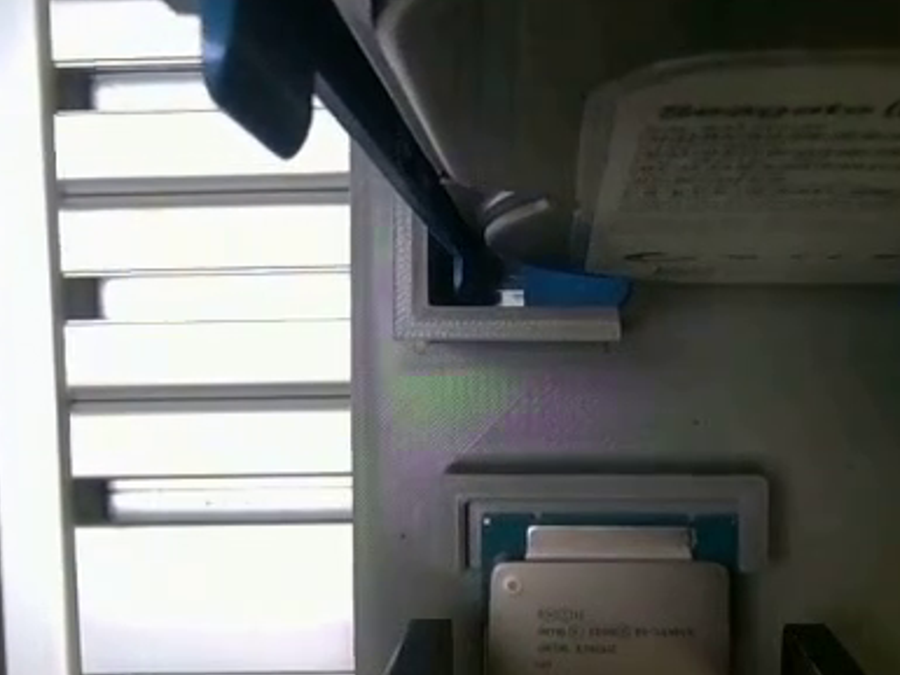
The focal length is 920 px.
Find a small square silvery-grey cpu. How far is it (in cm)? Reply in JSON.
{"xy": [606, 655], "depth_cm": 15.9}
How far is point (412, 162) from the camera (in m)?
0.083
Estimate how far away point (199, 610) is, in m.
0.182
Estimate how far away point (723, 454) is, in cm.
17.0
